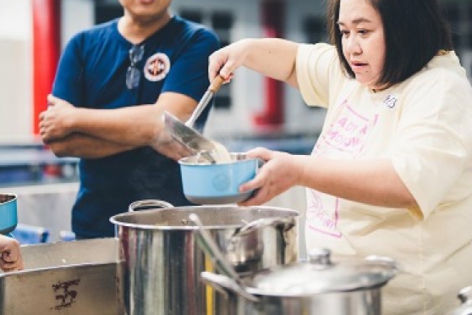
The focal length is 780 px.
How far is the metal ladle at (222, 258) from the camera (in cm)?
122.5
